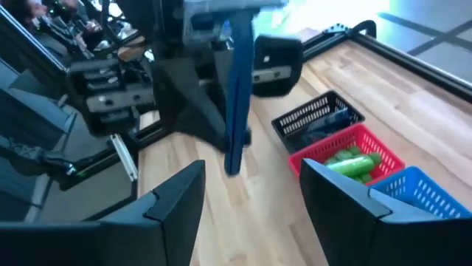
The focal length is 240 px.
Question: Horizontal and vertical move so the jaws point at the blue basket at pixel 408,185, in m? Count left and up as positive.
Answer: (-0.260, -0.151)

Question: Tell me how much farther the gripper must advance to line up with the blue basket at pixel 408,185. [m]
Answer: 0.223

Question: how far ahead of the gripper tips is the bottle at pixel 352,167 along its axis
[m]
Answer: 0.258

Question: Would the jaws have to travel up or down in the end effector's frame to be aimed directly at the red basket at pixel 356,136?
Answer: down

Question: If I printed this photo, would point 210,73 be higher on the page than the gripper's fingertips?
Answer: yes

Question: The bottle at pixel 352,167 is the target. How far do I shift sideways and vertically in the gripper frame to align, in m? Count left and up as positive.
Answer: (-0.185, -0.138)

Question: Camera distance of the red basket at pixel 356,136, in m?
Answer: 0.453

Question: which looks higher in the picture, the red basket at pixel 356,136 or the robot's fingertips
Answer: the red basket at pixel 356,136

